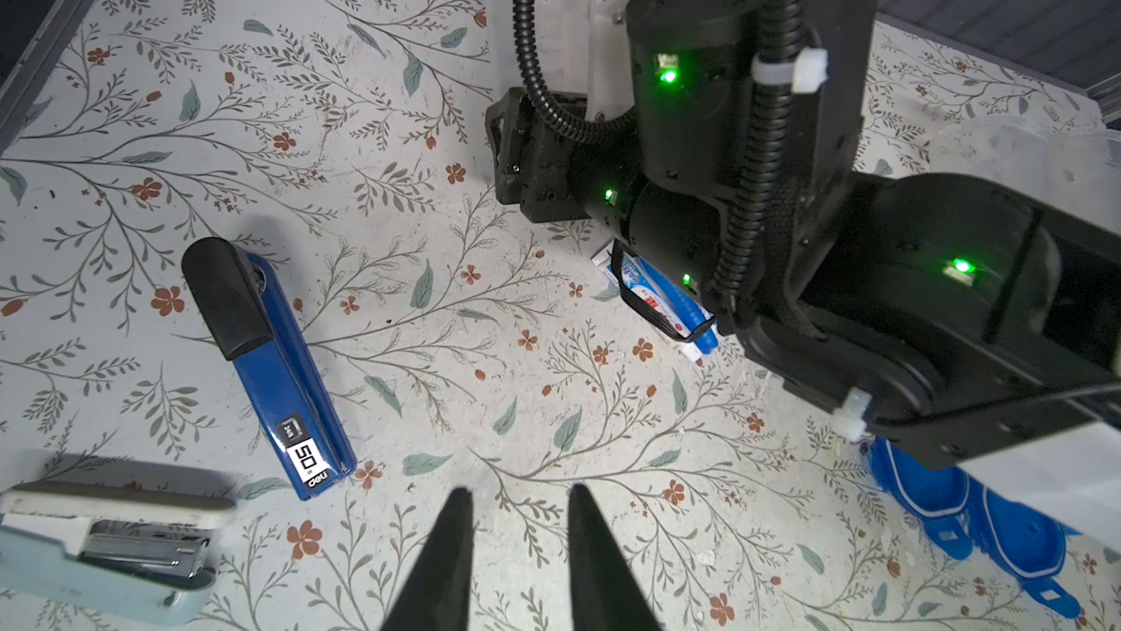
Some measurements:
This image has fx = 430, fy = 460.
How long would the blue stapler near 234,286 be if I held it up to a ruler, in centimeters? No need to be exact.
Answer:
Around 14cm long.
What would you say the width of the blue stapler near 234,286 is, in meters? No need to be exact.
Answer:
Best guess: 0.04m.
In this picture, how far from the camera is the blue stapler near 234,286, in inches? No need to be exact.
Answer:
Roughly 9in from the viewpoint.
